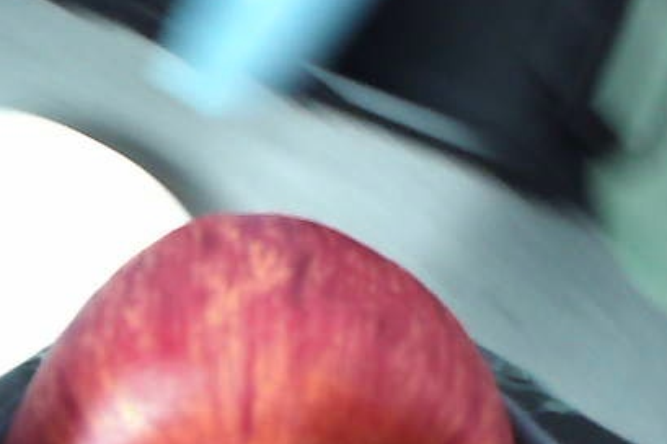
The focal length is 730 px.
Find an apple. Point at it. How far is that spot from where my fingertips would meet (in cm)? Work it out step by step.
Where the fingertips would meet: at (260, 355), depth ≈ 13.4 cm
Apple: at (260, 386), depth ≈ 7.8 cm
Ahead = object depth − fingertip depth = 7.8 − 13.4 = -5.6 cm
Right of the fingertips ≈ 0.0 cm
Down from the fingertips ≈ -0.8 cm
Distance = √(ahead² + right² + down²) = √((-5.6)² + 0.0² + (-0.8)²) = 5.7 cm
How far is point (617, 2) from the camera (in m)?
0.29
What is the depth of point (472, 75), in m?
0.30
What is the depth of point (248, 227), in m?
0.09
